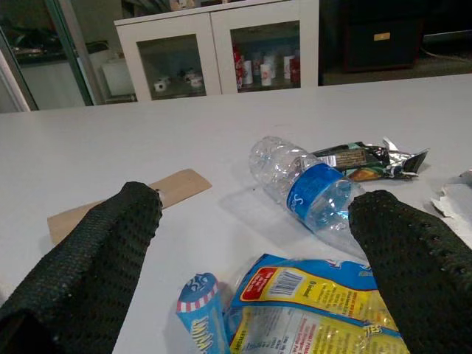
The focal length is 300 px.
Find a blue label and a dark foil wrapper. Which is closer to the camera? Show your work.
Blue label: pixel (307, 184), depth ≈ 22.7 cm
Dark foil wrapper: pixel (365, 158), depth ≈ 28.5 cm
Compare the depths: 22.7 < 28.5
Answer: blue label
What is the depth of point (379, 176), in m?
0.288
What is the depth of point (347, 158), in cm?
28.5
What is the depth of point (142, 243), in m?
0.085
